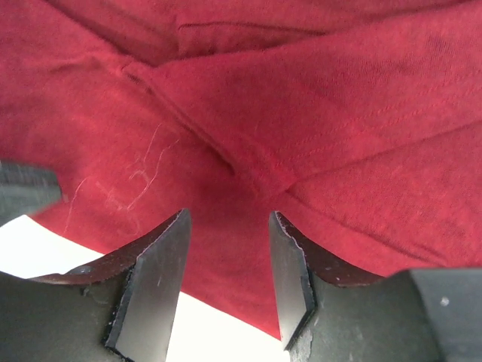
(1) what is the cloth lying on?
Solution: the cloth is lying on a white surface.
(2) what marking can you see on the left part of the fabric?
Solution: thin, pale squiggly lines
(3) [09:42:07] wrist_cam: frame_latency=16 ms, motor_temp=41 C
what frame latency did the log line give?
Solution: the log gave a frame latency of 16 ms.
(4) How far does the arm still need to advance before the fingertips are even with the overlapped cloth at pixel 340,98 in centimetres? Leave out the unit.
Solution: 3.8
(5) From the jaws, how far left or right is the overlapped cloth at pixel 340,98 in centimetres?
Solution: right: 5.3
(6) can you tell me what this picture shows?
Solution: a crumpled, folded red cloth on a white surface, with dark gripper fingers reaching in from the bottom and another dark object at the left edge.
